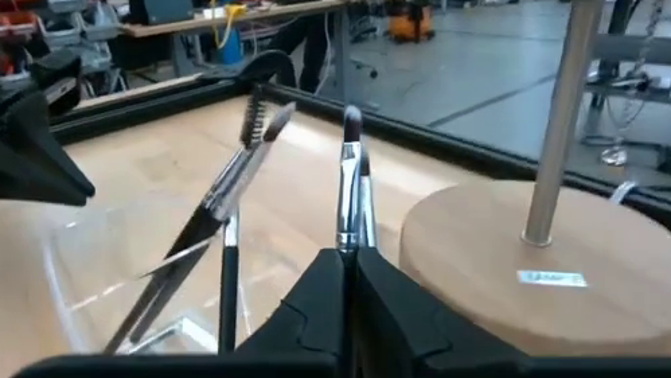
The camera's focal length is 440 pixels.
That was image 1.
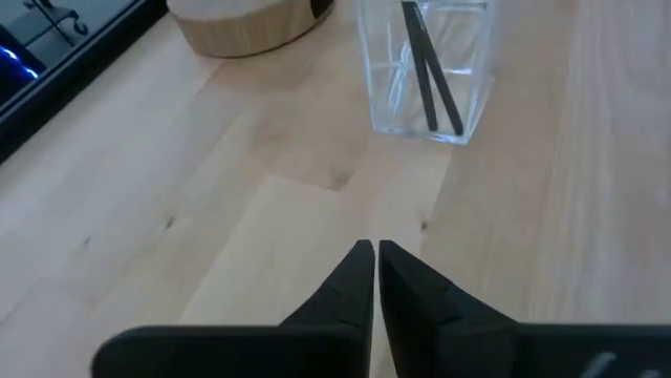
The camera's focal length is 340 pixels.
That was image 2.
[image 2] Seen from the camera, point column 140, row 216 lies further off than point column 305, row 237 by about 2.7 cm.
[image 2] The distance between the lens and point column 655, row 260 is 14.2 cm.
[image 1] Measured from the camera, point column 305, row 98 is 51.7 cm away.
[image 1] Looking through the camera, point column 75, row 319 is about 23.3 cm away.
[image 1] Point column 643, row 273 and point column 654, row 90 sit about 274.3 cm from each other.
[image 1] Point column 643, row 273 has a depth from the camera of 20.1 cm.
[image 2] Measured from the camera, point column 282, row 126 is 22.4 cm away.
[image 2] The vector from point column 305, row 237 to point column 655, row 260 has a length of 15.5 cm.
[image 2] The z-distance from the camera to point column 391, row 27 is 26.0 cm.
